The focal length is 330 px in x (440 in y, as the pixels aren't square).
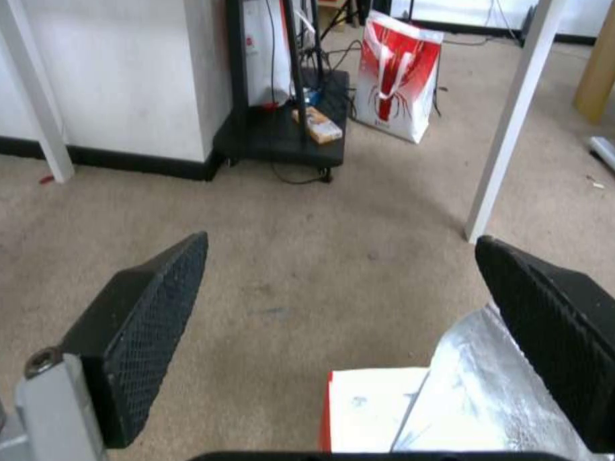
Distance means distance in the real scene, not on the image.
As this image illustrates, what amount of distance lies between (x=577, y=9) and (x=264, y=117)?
8.997 feet

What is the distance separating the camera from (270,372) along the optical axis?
1.997 feet

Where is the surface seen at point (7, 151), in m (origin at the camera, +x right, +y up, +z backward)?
(-0.963, 0.191, -1.044)

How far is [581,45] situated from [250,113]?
9.367ft

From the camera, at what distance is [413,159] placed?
3.857 feet

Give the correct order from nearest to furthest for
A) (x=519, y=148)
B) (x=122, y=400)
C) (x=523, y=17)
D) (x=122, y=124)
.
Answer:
(x=122, y=400) → (x=122, y=124) → (x=519, y=148) → (x=523, y=17)

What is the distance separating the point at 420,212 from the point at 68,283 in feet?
2.97

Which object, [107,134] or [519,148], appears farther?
[519,148]

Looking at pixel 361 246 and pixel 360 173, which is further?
pixel 360 173

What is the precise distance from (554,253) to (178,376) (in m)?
0.94

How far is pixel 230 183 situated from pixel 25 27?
0.59 metres

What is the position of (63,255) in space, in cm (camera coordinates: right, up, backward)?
(-58.5, -4.5, -77.9)

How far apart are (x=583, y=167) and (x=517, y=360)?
1249 mm

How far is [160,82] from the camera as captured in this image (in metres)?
0.88

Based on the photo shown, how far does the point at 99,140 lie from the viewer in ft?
3.24

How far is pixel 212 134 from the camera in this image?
1.02 metres

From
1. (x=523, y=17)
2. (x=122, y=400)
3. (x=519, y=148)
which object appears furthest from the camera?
(x=523, y=17)

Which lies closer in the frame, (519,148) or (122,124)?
(122,124)

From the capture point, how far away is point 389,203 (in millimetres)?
985

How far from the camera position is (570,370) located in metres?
0.08

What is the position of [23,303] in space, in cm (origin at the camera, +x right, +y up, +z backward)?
(-59.8, -11.5, -68.4)

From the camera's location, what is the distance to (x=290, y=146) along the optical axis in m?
1.02

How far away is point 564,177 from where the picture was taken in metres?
1.14
